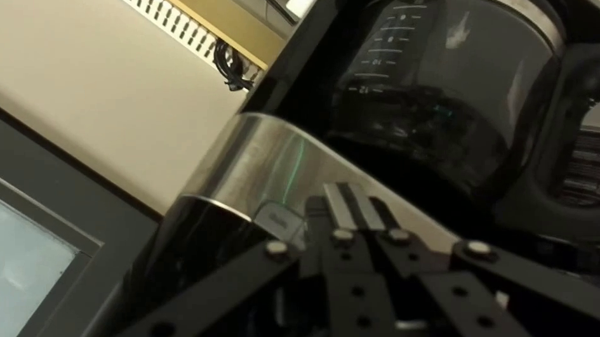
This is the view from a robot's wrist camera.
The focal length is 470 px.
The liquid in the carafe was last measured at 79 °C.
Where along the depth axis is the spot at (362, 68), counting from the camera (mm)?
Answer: 270 mm
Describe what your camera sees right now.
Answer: A black coffee maker with a silver band and a dark glass carafe fills much of the tilted view, with your dark gripper in front of it near the bottom. A pale surface and a dark-framed panel are on the left, and a bundle of black cable lies near the top.
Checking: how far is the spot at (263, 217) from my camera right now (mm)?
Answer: 170 mm
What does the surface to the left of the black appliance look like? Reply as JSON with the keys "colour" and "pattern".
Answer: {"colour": "beige-grey", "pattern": "plain"}
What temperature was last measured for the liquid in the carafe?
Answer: 79 °C
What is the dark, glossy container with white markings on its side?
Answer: It is the glass carafe of a coffee maker.
